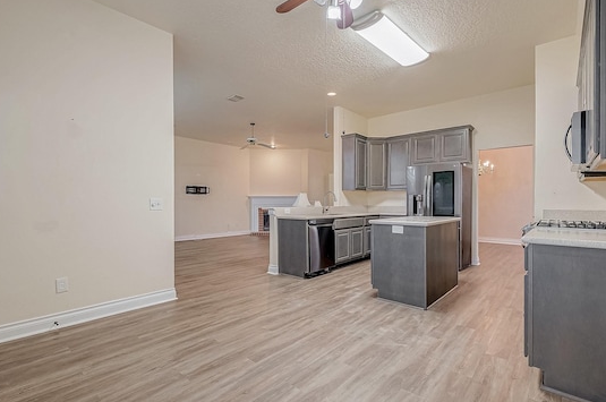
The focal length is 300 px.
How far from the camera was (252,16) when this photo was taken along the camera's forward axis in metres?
3.15

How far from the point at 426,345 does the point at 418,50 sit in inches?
131

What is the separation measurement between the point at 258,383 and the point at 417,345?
49.3 inches

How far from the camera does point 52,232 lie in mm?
2695

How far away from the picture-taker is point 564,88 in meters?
3.40

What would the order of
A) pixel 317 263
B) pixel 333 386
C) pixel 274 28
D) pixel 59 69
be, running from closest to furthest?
pixel 333 386 → pixel 59 69 → pixel 274 28 → pixel 317 263

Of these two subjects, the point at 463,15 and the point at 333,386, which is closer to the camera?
the point at 333,386

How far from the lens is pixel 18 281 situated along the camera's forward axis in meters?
2.52

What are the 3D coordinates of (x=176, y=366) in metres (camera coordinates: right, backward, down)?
(-0.87, -2.06, 1.14)

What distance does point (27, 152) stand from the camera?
8.51 ft

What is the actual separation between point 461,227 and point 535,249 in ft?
10.9

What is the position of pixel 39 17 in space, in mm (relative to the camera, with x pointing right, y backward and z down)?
(-2281, -2683, -1584)

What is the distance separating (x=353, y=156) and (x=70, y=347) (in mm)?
4932

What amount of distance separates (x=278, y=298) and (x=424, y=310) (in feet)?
5.23

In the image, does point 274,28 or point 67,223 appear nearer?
point 67,223

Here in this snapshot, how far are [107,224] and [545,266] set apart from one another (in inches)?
141

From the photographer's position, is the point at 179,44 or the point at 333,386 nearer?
the point at 333,386

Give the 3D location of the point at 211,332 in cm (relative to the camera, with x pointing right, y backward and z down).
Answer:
(-79, -258, 114)

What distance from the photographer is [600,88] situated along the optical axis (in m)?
1.46

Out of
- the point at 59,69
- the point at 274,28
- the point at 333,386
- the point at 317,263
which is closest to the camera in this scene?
the point at 333,386

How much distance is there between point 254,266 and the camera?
522 cm

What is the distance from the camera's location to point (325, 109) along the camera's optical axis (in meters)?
6.34

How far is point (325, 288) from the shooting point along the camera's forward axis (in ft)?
12.7
